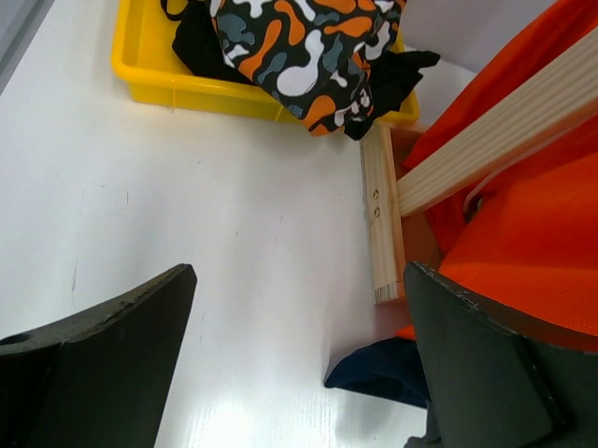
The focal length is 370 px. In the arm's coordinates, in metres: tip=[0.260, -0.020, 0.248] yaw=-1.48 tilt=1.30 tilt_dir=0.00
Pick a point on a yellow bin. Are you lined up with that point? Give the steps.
Yellow bin: at (144, 58)
Spot straight below the gripper: (225, 333)
Error right in the picture ≈ -0.125 m
Error up in the picture ≈ 0.324 m
Picture right, in the arm's axes = (cos(yaw), sin(yaw)) = (cos(-1.48), sin(-1.48)) = (0.091, -0.996)
Picture up, in the arm's axes = (-sin(yaw), cos(yaw)) = (0.996, 0.091)
Move = error right × picture right + error up × picture up = -0.125 × (0.091, -0.996) + 0.324 × (0.996, 0.091) = (0.311, 0.154) m
Goal = tip + move = (0.260, -0.020) + (0.311, 0.154) = (0.571, 0.134) m
Length of the move = √(0.311² + 0.154²) = 0.347 m
Lined up (within 0.02 m)? 0.347 ≥ 0.02, so no
